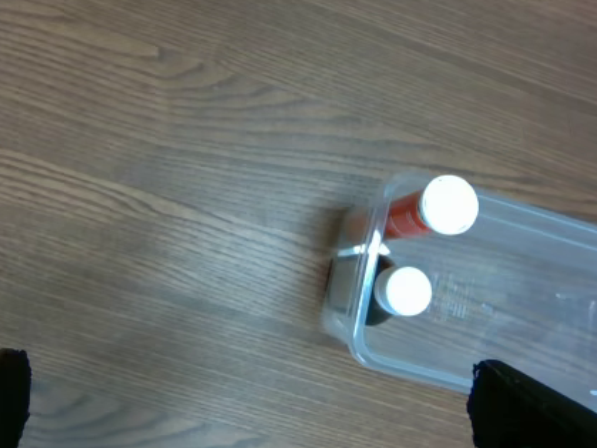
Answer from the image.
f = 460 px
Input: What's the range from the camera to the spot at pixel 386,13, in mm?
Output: About 442mm.
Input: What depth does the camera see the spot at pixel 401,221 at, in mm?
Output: About 308mm.
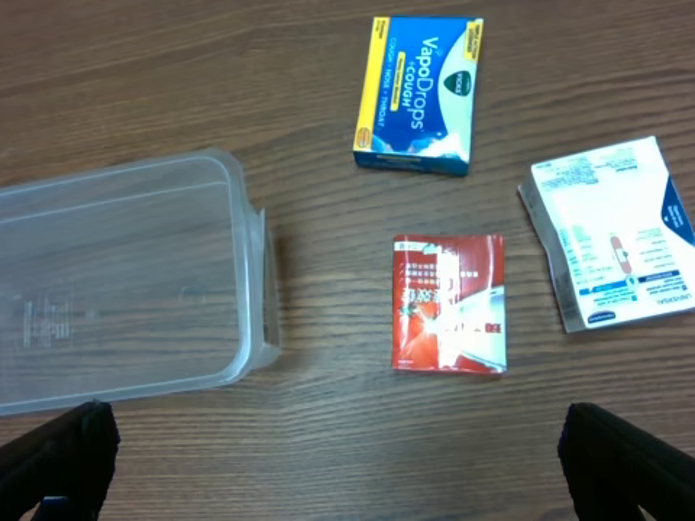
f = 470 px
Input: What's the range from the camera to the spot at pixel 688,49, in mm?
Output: About 346mm.
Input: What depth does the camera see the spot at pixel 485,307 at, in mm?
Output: About 294mm.
